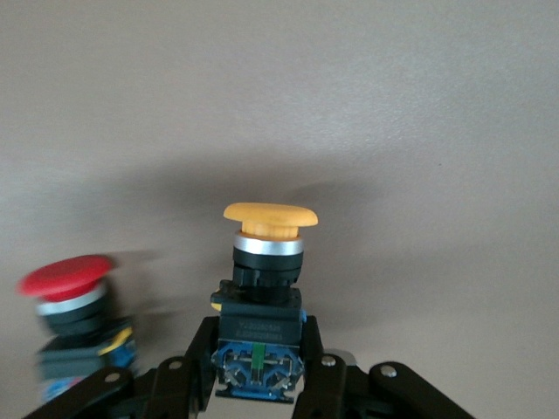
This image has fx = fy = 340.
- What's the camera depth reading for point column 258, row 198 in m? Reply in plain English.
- Looking through the camera, point column 258, row 198 is about 0.179 m away.
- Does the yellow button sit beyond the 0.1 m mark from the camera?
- Yes.
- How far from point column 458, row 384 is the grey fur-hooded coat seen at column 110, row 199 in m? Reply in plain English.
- I can't find the grey fur-hooded coat in this picture.
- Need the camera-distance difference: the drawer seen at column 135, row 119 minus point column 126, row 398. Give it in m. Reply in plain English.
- I don't see the drawer anywhere in the frame.
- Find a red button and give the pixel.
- column 66, row 291
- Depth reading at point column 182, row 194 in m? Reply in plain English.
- The camera sees point column 182, row 194 at a depth of 0.179 m.
